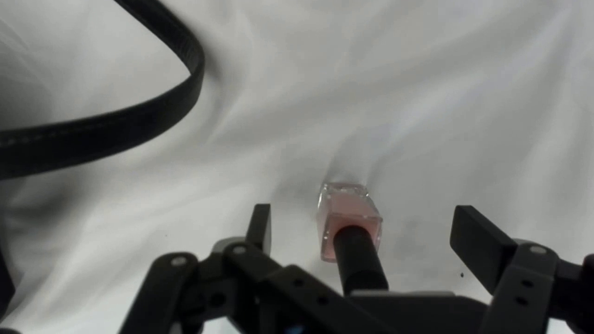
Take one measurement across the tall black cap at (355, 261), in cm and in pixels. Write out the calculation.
Real size ~ 1.8 cm
Edge pixels: (338, 266), (378, 256)
Size in pixels = sqrt((378 - 338)**2 + (266 - 256)**2) = 41 px
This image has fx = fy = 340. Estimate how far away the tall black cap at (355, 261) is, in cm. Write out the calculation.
Depth = focal length * real size / size in pixels = 340 * 1.8 / 41 = 14.9 cm
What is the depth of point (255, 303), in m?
0.101
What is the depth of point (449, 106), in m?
0.185
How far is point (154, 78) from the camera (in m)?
0.181
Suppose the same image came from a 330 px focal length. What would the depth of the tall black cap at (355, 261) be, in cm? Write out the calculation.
Depth = focal length * real size / size in pixels = 330 * 1.8 / 41 = 14.5 cm
